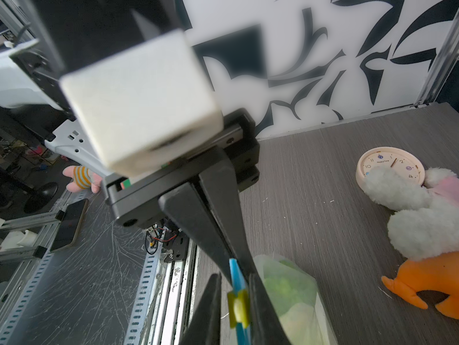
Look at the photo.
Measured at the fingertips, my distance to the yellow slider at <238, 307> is 0.9cm.
